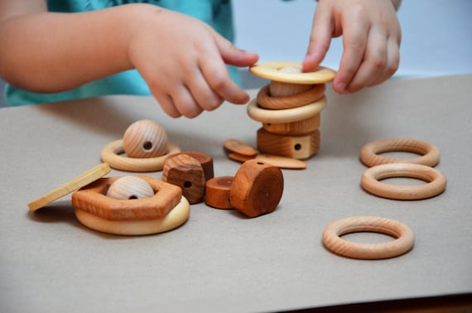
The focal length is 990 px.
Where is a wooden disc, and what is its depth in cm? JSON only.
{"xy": [70, 186], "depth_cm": 75.4}
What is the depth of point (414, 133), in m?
0.95
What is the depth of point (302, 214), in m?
0.77
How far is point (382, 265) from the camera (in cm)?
68.1
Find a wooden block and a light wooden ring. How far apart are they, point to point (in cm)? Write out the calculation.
Wooden block: at (289, 144), depth ≈ 88.3 cm
Light wooden ring: at (137, 224), depth ≈ 73.4 cm
Offset across the image ≈ 13.6 cm
Depth offset = 88.3 − 73.4 = 14.9 cm
Total distance = √(offset across the image² + depth offset²) = √(13.6² + 14.9²) = 20.2 cm
